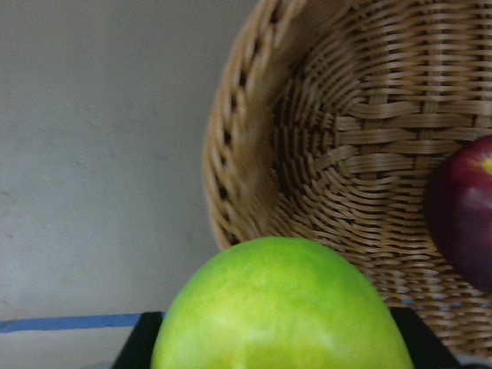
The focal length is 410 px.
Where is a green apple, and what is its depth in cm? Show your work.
Pixel: (278, 311)
Edges: (168, 311), (388, 311)
Size in the image = 388 − 168 = 220 px
True size ≈ 7.4 cm
Distance from the camera = focal length × true size / size in the image = 410 × 7.4 / 220 = 13.8 cm
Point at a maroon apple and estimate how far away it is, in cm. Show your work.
Pixel: (473, 201)
Edges: (473, 142), (473, 286)
Size in the image = 286 − 142 = 144 px
True size ≈ 7.8 cm
Distance from the camera = focal length × true size / size in the image = 410 × 7.8 / 144 = 22.2 cm
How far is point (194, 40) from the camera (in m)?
0.231
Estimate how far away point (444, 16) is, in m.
0.229
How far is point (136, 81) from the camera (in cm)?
23.5
